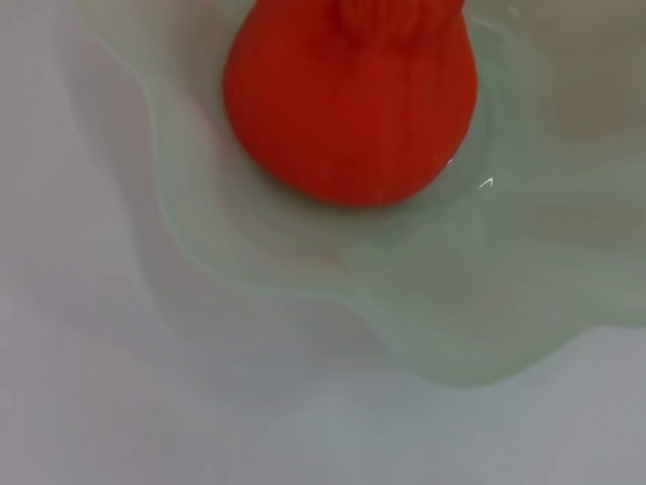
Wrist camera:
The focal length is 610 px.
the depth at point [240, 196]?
Its depth is about 213 mm.

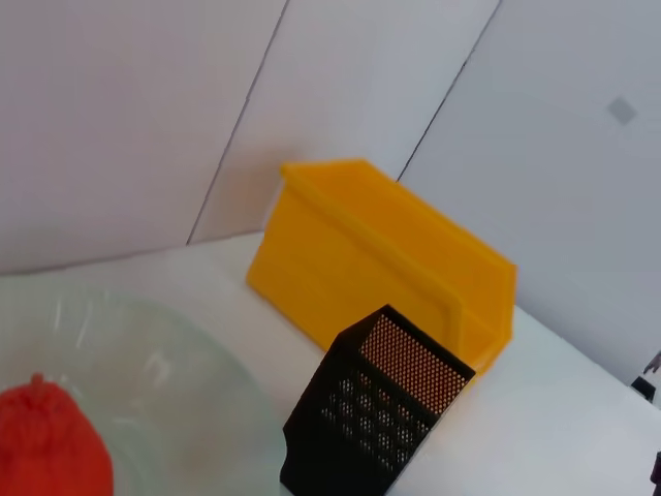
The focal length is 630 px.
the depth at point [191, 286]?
Its depth is about 528 mm.

